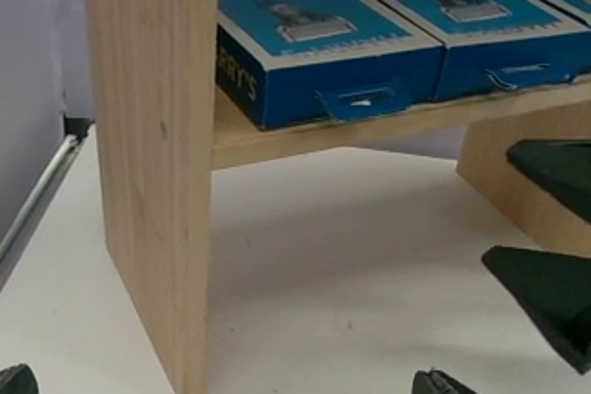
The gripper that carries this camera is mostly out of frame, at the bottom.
The blue box at (x=313, y=49) on the left side of the tool?
Nope.
Compute the distance along the gripper's forward axis from the finger tips to the blue box at (x=313, y=49).
Around 263 mm.
